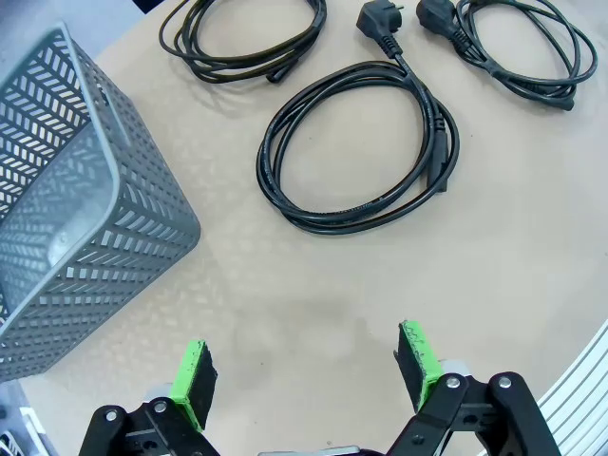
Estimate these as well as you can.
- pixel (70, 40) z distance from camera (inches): 7.6
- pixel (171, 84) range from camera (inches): 12.5
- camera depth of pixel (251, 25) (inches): 12.4
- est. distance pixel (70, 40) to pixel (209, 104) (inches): 5.8
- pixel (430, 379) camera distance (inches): 3.8
